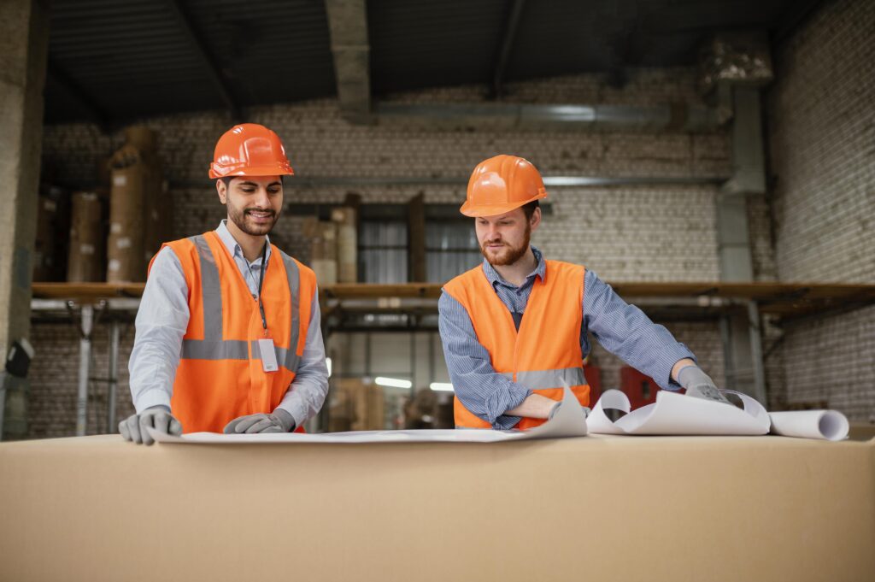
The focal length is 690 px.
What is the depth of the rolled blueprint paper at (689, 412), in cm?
121.1
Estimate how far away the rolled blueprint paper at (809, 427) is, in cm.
115.6
